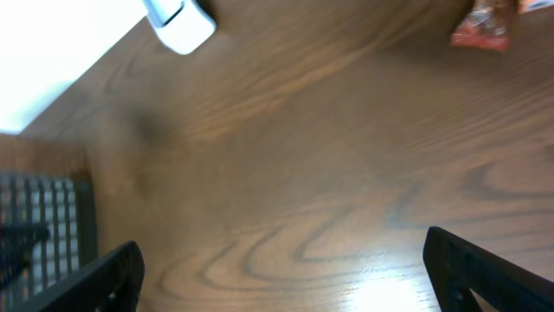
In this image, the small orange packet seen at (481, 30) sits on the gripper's right.
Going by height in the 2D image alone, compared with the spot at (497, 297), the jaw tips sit higher.
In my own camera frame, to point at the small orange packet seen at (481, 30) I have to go up.
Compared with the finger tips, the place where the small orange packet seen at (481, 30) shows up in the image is higher.
